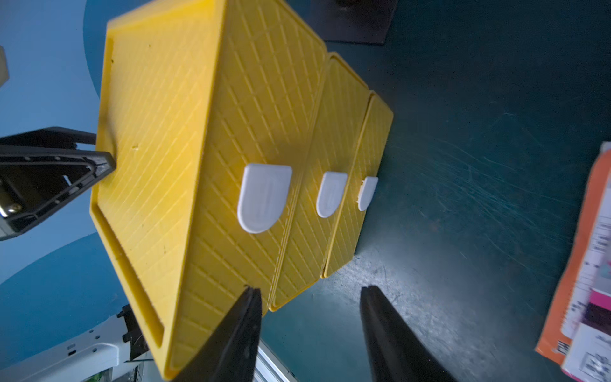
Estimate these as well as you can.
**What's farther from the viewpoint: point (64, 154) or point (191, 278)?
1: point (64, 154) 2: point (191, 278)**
1

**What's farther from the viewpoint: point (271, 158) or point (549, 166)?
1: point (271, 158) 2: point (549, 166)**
2

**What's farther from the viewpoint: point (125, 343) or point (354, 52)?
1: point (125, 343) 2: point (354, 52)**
1

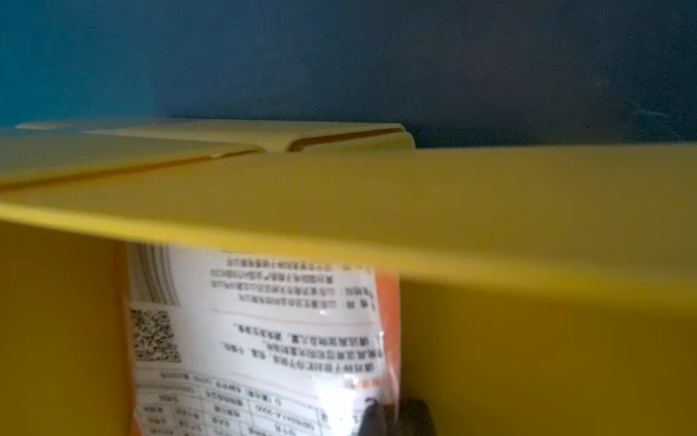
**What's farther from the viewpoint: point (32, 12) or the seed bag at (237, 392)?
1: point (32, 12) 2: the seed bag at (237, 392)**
1

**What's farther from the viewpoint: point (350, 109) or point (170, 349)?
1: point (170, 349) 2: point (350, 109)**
2

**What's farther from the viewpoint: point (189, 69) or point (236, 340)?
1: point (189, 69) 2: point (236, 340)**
1

